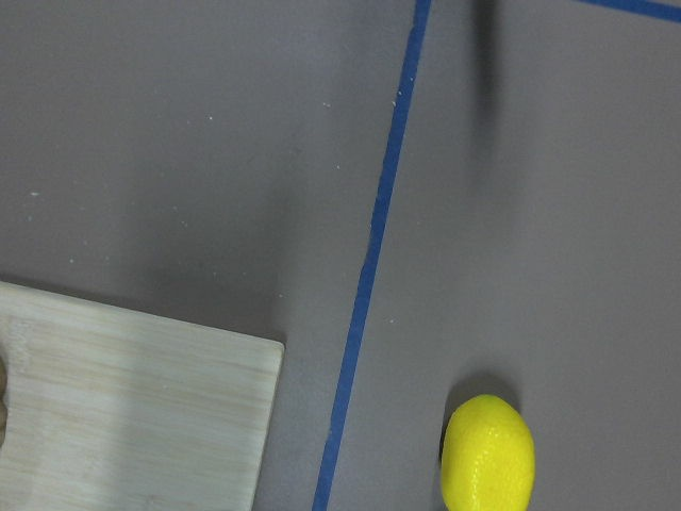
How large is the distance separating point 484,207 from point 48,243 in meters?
0.30

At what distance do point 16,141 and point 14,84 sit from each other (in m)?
0.04

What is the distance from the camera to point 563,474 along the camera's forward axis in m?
0.34

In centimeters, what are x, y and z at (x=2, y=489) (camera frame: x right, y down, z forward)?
(-22.4, 15.6, 32.3)

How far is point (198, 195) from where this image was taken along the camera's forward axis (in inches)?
13.10

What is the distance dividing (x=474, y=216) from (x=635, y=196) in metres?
0.11

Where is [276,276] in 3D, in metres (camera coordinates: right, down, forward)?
(-0.045, 0.015, 0.334)

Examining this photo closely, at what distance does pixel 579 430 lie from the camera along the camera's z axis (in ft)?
1.10

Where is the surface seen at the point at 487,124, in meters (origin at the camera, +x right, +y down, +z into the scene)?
(0.097, -0.087, 0.328)

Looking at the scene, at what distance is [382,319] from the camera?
33.4 cm

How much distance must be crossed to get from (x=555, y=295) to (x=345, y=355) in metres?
0.15

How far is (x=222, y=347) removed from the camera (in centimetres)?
32.1

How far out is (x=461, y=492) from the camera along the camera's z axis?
0.967ft

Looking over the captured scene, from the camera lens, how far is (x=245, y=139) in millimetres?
331

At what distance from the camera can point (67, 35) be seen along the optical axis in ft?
1.08

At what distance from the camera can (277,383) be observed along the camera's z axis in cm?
32.6

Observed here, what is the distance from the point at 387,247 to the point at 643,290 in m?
0.17

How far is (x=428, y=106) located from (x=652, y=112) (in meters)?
0.15
